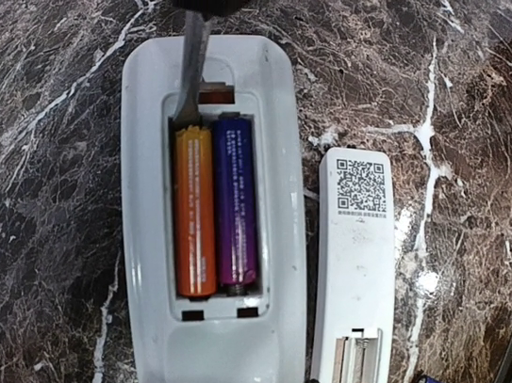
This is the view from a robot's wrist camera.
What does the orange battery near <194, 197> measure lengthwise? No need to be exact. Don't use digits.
Four centimetres.
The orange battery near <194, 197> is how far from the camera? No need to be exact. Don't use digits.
Eight centimetres.
